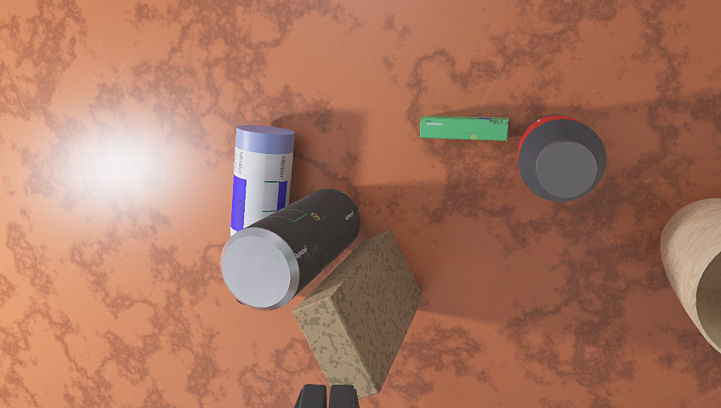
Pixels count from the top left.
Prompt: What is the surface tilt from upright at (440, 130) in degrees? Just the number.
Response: 90

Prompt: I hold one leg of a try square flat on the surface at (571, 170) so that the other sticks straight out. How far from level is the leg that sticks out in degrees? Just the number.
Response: 90

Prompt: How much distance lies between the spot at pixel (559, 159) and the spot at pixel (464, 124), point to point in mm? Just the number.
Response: 97

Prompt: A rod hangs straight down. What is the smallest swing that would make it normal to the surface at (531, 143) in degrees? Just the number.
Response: 62

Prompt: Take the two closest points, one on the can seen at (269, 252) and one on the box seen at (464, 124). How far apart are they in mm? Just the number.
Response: 79

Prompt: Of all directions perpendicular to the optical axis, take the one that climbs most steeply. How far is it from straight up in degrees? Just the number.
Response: 69

